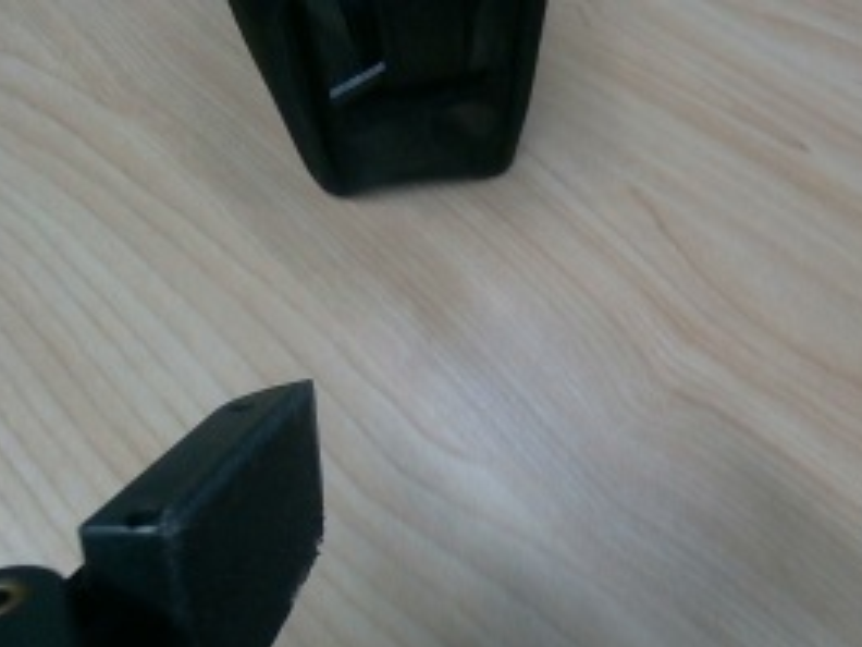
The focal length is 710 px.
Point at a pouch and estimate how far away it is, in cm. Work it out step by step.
Position in the image: (396, 86)
Endpoints: (275, 98), (527, 98)
Apparent span = 527 - 275 = 252 px
True span ≈ 6.4 cm
Depth = focal length · true span / apparent span = 710 · 6.4 / 252 = 18.0 cm
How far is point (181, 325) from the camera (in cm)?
17.4
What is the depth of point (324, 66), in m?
0.165
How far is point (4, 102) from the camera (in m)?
0.214
